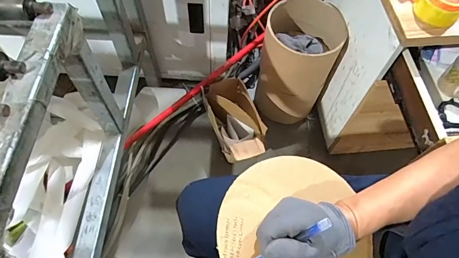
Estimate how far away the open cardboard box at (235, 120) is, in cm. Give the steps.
Edges: (220, 80), (252, 157)
True size ≈ 24.7 cm
Size in the image = √((252 − 220)² + (157 − 80)²) = 83 px
Focal length ≈ 340 px
Depth = focal length × true size ÷ size in the image = 340 × 24.7 ÷ 83 = 101.2 cm
